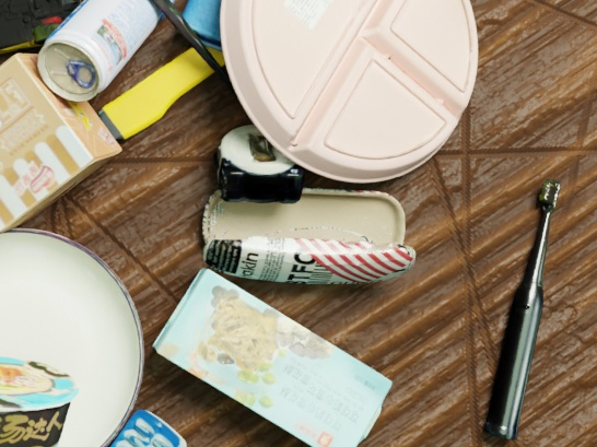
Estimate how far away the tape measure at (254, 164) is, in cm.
77.8
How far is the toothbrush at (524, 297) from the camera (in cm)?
81.5
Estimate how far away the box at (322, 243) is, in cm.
78.4
